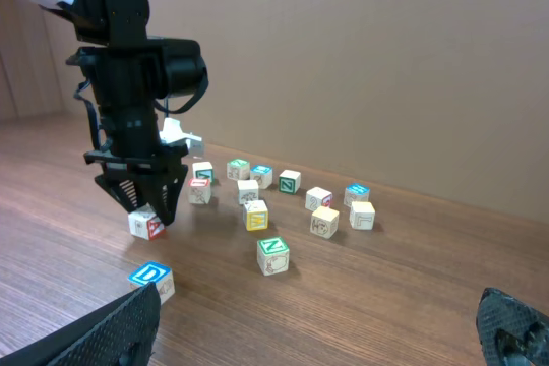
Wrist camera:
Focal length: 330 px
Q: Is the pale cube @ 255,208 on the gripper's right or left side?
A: Pretty sure it's left.
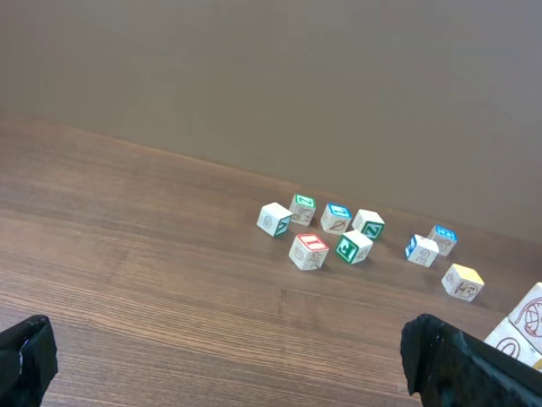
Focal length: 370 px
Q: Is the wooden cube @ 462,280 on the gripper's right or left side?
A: Pretty sure it's right.
